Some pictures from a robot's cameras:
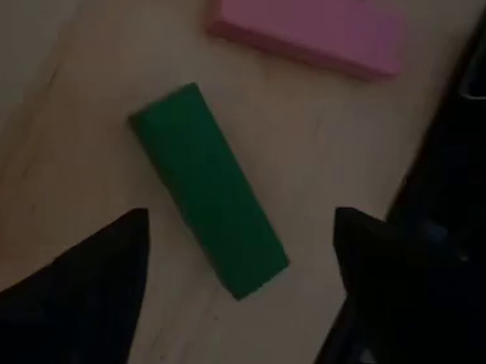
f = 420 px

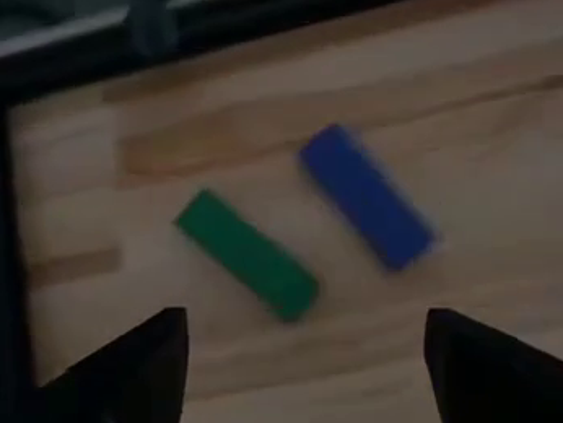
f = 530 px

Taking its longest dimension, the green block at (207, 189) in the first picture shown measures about 75 mm.
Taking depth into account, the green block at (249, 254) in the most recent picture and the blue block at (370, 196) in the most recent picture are 64 mm apart.
